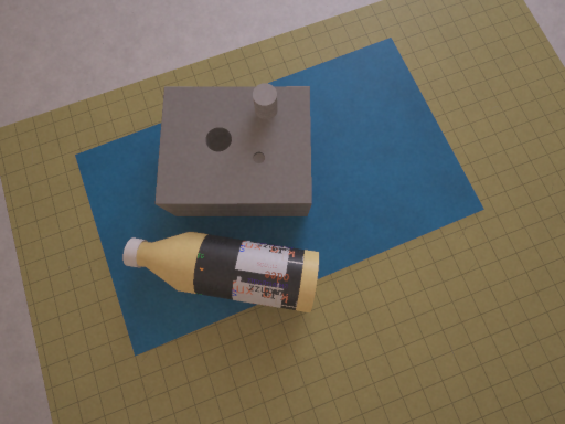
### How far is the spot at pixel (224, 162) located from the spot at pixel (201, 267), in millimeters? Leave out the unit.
107

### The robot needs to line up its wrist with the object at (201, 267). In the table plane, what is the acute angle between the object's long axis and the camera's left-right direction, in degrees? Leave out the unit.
9

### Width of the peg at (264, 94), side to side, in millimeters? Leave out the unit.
24

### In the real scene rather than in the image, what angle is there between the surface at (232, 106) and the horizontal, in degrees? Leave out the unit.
0

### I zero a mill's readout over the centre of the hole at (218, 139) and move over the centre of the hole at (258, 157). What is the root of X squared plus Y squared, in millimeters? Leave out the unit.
46

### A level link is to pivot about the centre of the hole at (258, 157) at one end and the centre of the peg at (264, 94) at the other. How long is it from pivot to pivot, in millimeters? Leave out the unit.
54

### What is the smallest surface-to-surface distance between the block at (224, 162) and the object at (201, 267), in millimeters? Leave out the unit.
23

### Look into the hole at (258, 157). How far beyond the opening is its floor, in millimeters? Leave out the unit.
4

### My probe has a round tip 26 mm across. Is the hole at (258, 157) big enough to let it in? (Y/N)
N

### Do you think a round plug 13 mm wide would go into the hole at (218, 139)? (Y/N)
Y

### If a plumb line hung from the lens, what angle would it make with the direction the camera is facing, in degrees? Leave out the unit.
11

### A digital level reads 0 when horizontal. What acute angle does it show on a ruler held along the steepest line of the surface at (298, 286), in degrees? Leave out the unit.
13

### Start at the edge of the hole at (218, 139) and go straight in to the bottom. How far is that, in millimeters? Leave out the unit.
22

